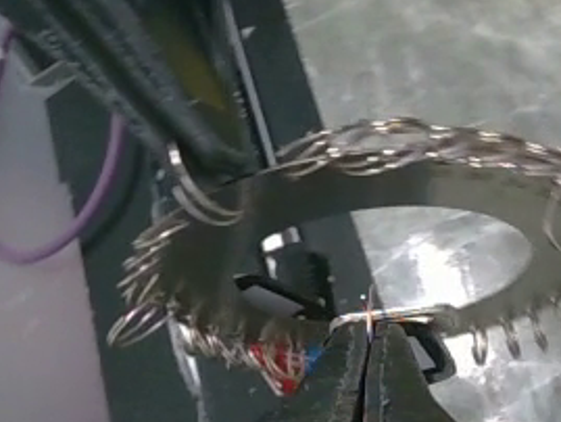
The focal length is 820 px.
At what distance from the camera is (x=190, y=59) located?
0.592 feet

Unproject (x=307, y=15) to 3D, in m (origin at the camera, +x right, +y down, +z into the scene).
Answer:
(0.016, -0.108, 0.459)

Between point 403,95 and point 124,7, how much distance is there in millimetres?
259

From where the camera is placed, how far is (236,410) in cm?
39.1

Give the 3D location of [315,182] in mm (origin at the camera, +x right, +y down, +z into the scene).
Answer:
(8, -6, 181)

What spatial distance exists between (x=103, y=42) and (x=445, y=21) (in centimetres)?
27.5

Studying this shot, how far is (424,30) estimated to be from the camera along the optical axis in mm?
415

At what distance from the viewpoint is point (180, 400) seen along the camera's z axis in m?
0.41

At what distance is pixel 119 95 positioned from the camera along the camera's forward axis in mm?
173

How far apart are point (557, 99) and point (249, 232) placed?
0.734 ft

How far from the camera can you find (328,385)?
0.357ft

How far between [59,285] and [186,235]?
0.31 metres

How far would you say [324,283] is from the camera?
39.7 centimetres

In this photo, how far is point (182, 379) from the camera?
0.41 metres

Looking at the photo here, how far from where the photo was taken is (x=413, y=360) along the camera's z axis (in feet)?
0.39

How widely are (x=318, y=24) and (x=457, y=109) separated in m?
0.10

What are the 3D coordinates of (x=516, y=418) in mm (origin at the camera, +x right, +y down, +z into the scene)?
(97, 86, 325)
